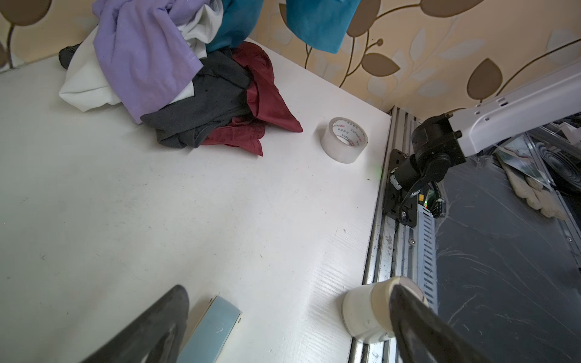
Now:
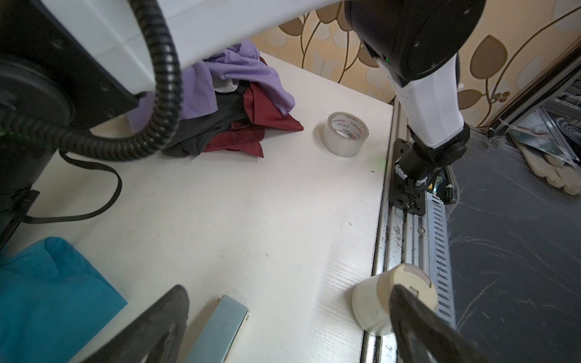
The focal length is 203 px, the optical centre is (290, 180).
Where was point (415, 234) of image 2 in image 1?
[405, 245]
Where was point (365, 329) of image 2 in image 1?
[354, 336]
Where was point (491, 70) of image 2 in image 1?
[486, 92]
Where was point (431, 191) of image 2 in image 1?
[422, 203]
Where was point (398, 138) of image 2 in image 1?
[394, 148]
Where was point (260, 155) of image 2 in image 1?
[260, 153]
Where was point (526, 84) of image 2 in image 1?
hidden
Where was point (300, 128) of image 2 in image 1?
[300, 129]
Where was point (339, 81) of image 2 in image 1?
[340, 85]
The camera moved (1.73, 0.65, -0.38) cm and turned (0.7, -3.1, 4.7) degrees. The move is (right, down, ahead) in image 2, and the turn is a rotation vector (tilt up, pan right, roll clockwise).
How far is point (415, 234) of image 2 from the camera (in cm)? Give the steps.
Same point in image 1: (405, 245)
Lens distortion: small
Corrected for the turn = (405, 245) rotated by (-0.7, 3.1, -4.7) degrees = (426, 240)
Parallax in x = 426 - 415 = 11 px
Pixels from centre = 426 - 290 = 136 px
Depth = (focal length · move right - pixels from centre · move ahead) / parallax = (203 · 1.73 - 136 · (-0.38)) / 11 = (351.19 - (-51.68)) / 11 = 402.87 / 11 = 36.6 cm
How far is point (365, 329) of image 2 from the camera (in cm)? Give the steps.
Same point in image 1: (354, 336)
Lens distortion: small, but non-square pixels can throw off triangulation
Depth ≈ 27.3 cm
